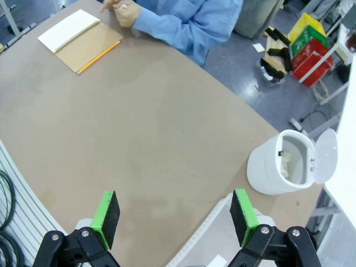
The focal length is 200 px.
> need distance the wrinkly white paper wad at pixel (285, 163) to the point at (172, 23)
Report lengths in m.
approx 0.523 m
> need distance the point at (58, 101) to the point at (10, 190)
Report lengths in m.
approx 0.364 m
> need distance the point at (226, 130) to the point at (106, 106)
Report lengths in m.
approx 0.334 m
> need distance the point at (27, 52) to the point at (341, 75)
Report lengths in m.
approx 3.429 m
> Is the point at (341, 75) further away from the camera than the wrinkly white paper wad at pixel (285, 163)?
Yes.
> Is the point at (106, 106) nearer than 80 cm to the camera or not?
Yes.
